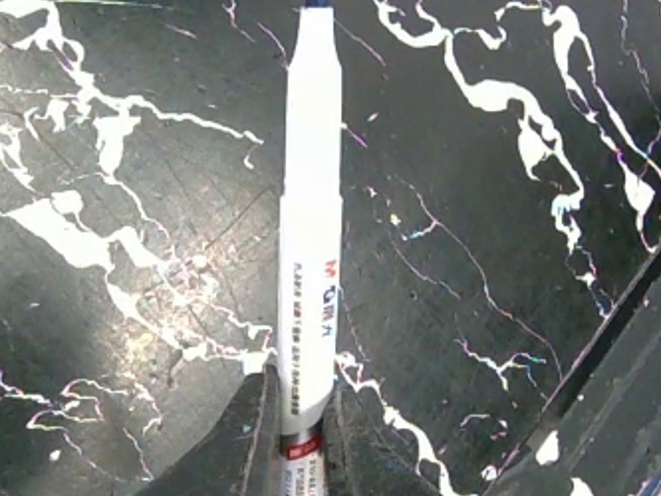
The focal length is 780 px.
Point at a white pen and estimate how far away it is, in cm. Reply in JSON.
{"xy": [314, 86], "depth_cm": 11.4}
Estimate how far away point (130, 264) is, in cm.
23.3
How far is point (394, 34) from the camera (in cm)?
27.0
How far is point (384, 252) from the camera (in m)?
0.273
